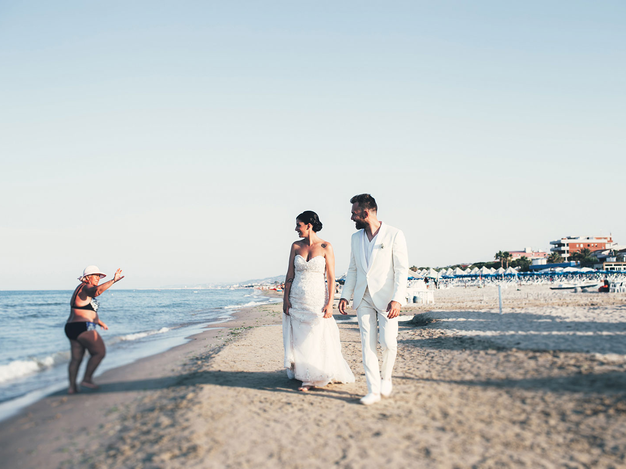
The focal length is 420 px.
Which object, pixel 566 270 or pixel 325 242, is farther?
pixel 566 270

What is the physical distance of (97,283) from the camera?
338 centimetres

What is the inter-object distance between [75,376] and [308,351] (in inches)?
107

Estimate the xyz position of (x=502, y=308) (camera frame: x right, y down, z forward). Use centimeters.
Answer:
(694, 273, 1533)

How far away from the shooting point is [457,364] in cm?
645

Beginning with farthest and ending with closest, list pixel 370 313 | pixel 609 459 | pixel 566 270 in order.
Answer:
pixel 566 270 → pixel 370 313 → pixel 609 459

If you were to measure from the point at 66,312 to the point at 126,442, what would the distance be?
191cm

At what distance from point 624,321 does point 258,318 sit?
16105 mm

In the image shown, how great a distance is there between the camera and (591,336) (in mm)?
7197

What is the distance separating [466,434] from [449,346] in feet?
16.3

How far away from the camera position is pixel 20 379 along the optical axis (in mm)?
3944

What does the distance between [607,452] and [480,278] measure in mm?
68443

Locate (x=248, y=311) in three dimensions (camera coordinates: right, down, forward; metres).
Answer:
(-4.28, 5.16, 28.21)

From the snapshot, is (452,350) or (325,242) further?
(452,350)

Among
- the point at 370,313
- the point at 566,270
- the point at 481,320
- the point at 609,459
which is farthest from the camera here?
the point at 566,270

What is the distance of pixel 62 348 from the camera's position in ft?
11.1

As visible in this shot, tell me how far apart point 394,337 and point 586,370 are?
8.20 feet

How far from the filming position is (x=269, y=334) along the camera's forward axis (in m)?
13.1

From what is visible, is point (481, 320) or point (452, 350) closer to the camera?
point (452, 350)

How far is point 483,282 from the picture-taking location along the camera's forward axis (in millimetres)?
58526

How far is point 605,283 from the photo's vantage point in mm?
28189

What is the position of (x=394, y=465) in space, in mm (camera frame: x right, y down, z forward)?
(583, 1654, 3007)

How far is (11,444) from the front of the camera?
281 cm
